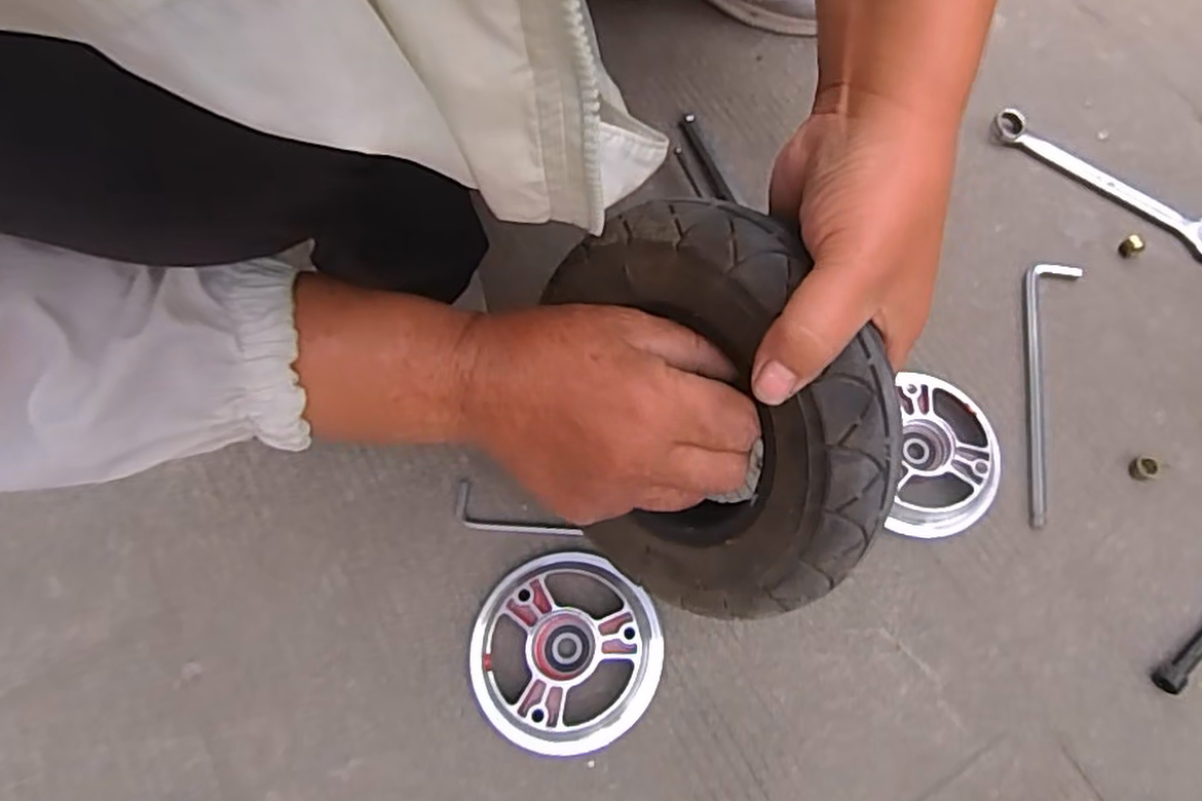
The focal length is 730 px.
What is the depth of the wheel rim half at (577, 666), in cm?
40.9
